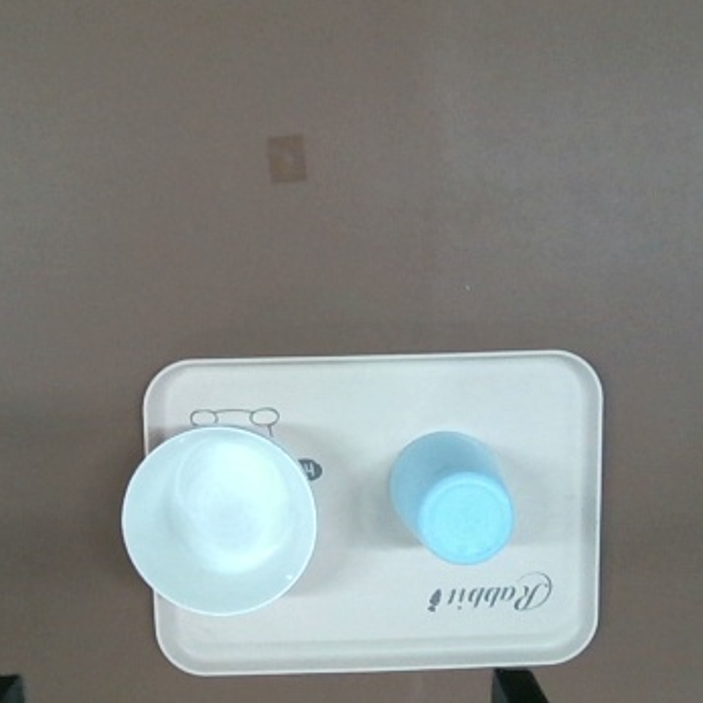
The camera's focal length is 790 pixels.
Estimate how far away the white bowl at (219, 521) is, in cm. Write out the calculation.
True span ≈ 11.9 cm
Edges: (122, 522), (315, 522)
Span in the image = 315 - 122 = 193 px
Distance = focal length × true span / span in the image = 790 × 11.9 / 193 = 48.7 cm
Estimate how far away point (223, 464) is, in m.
0.516
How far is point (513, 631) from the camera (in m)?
0.550
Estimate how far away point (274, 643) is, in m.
0.549
